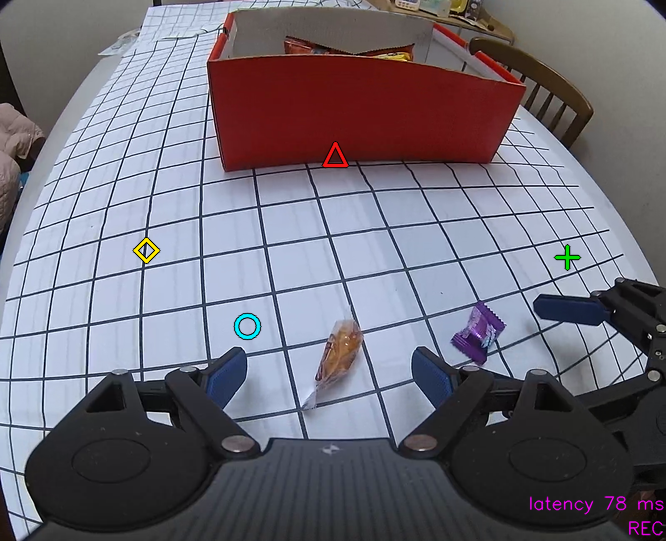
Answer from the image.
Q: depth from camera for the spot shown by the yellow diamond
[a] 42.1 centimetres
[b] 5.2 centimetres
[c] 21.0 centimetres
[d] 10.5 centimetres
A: c
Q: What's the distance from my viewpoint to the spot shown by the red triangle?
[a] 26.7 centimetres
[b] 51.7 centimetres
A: a
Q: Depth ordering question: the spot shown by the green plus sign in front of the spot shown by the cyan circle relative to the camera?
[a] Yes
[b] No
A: b
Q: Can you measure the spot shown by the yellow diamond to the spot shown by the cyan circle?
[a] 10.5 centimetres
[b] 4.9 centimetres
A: a
